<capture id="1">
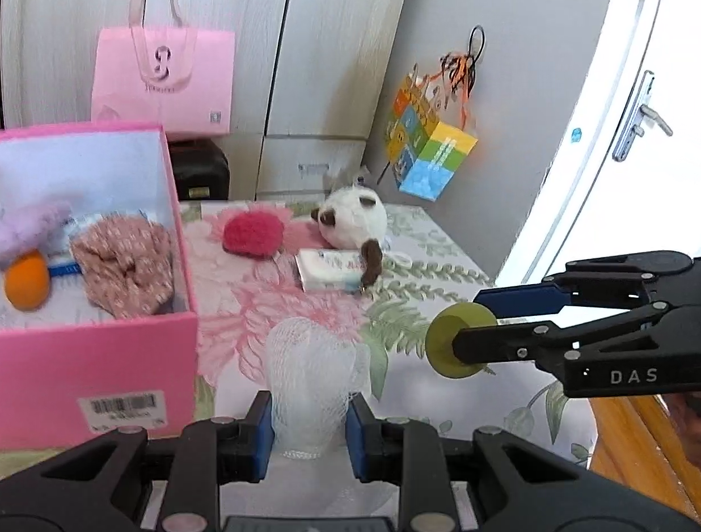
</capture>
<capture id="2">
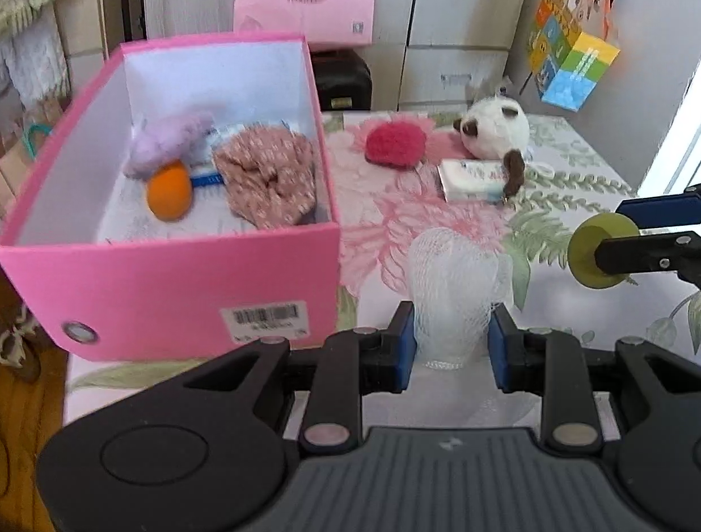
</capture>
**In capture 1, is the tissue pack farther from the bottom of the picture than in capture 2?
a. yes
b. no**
b.

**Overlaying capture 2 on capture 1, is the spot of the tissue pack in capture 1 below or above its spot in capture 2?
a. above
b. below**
b.

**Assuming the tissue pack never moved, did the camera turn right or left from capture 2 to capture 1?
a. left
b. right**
b.

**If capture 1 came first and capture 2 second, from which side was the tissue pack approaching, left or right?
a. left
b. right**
a.

